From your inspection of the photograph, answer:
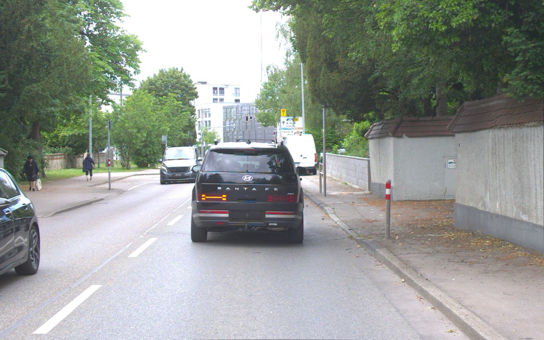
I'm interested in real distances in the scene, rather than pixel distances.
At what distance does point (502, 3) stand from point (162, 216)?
1240 centimetres

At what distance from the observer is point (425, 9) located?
1174 centimetres

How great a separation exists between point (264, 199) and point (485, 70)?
401cm

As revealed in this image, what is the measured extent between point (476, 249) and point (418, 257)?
49.2 inches

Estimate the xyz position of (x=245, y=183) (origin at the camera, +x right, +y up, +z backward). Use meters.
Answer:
(-0.38, -0.26, -15.13)

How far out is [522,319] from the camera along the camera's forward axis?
835 centimetres

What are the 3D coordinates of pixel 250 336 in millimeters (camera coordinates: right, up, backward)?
(-171, -1431, -8225)

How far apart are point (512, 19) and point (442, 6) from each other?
976 mm

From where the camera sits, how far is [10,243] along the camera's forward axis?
10663 mm

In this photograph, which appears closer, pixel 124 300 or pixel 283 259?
pixel 124 300

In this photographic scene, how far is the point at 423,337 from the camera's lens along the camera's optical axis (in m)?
8.20

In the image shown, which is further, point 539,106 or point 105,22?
point 105,22

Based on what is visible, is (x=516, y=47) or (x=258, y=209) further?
(x=258, y=209)

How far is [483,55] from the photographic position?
1318 cm

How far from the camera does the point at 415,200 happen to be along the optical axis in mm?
26474

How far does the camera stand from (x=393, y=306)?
9.85 metres

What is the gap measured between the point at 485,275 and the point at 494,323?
118 inches

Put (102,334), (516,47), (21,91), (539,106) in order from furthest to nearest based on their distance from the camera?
(21,91)
(539,106)
(516,47)
(102,334)

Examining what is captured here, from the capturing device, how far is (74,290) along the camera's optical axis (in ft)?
35.3

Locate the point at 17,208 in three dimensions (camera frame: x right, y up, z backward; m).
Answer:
(-2.88, -0.48, -11.05)

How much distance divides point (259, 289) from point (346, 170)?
35.6m

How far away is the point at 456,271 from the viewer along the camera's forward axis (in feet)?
38.1

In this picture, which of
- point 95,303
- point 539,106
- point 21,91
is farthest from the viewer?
point 21,91
